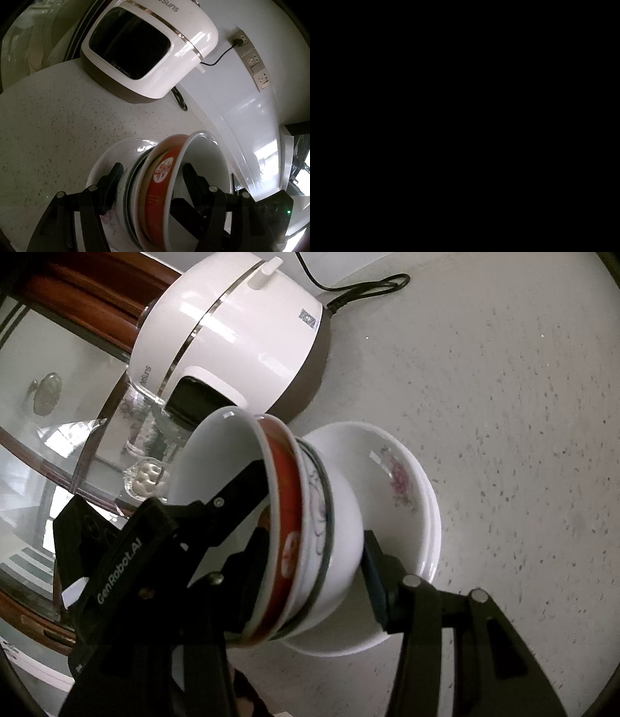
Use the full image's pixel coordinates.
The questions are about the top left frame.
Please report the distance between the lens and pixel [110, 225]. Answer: Measured from the camera, pixel [110, 225] is 100mm away.
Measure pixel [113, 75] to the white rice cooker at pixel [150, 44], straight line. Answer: Straight-line distance, pixel [113, 75] to the white rice cooker at pixel [150, 44]: 74mm.
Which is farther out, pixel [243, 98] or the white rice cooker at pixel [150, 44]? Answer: In this photo, of pixel [243, 98] and the white rice cooker at pixel [150, 44], the more distant one is pixel [243, 98].
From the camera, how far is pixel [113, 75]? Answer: Pixel [113, 75] lies at roughly 161mm from the camera.
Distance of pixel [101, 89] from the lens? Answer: Looking through the camera, pixel [101, 89] is about 200mm away.
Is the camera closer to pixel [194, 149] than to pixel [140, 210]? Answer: No
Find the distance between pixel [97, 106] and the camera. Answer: In this image, the depth of pixel [97, 106] is roughly 177mm.
